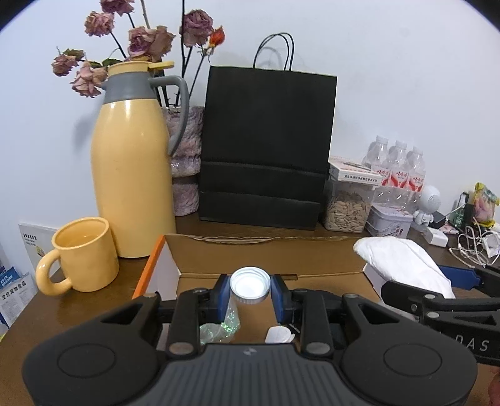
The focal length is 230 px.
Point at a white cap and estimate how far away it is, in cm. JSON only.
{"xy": [250, 286], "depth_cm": 13.4}
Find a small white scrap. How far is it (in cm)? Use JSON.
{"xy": [279, 335], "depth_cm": 22.9}
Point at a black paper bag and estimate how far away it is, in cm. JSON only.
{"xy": [266, 150], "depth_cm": 43.3}
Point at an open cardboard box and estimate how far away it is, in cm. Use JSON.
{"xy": [269, 250], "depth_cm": 31.5}
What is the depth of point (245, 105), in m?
0.40
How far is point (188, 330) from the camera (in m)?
0.07
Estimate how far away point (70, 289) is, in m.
0.26
